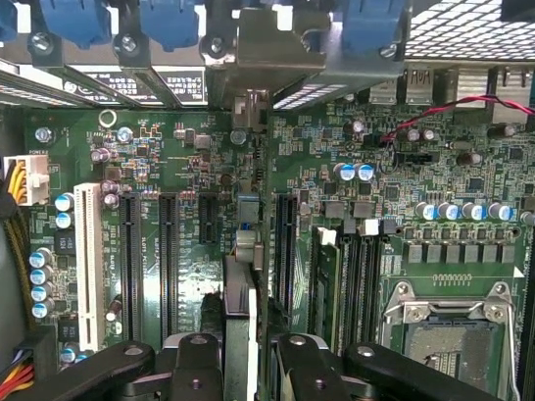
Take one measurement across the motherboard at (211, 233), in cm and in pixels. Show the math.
Actual span ≈ 27.4 cm
Edge pixels: (30, 220), (530, 258)
Span in pixels = √((530 − 30)² + (258 − 220)²) = 501 px
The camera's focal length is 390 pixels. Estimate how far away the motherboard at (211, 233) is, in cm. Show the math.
Distance from the camera = focal length × actual span / span in pixels = 390 × 27.4 / 501 = 21.3 cm
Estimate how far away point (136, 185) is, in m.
0.20
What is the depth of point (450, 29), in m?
0.12
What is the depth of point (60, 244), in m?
0.20
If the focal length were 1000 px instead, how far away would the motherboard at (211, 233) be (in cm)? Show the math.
Distance from the camera = focal length × actual span / span in pixels = 1000 × 27.4 / 501 = 54.7 cm
